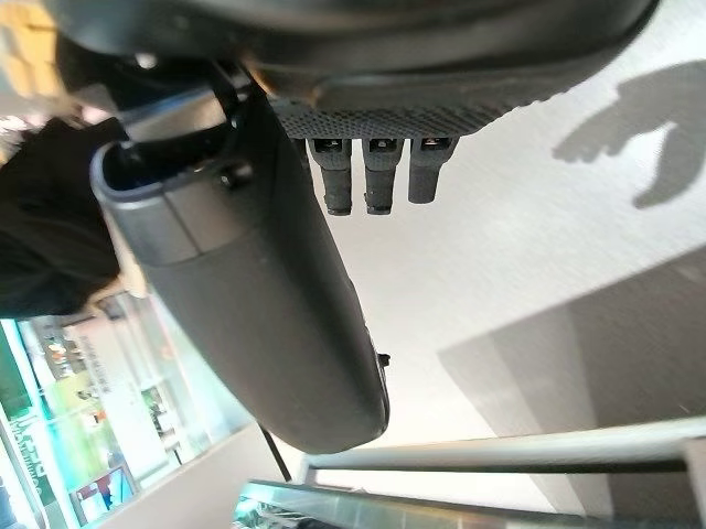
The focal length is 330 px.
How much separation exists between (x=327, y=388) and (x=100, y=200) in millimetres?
57

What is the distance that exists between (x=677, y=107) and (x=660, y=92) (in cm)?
1.1

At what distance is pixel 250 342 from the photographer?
0.066 metres

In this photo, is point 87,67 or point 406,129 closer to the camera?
point 87,67

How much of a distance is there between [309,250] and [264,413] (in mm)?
46

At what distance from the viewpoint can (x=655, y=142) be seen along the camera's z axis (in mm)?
173

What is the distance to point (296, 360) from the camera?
71mm

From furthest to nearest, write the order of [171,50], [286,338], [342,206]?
[342,206], [286,338], [171,50]

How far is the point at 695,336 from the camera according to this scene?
7.36 inches

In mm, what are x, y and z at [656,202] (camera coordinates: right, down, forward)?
(166, -40, 180)

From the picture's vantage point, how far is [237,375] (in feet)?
0.239

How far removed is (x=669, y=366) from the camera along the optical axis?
0.200 metres

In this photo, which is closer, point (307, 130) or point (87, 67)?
point (87, 67)

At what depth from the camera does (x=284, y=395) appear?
0.077 m

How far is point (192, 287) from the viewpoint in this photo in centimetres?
5.7

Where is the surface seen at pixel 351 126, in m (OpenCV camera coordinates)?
(0.000, -0.034, 0.075)

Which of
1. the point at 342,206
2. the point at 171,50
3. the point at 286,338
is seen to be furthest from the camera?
the point at 342,206

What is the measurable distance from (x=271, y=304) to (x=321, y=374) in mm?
23

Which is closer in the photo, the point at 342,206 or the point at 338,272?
the point at 338,272

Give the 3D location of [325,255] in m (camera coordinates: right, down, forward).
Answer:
(-0.005, -0.004, 0.066)

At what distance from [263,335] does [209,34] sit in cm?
4.8

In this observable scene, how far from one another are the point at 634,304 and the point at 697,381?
0.178 ft

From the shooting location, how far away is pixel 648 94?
0.168 m
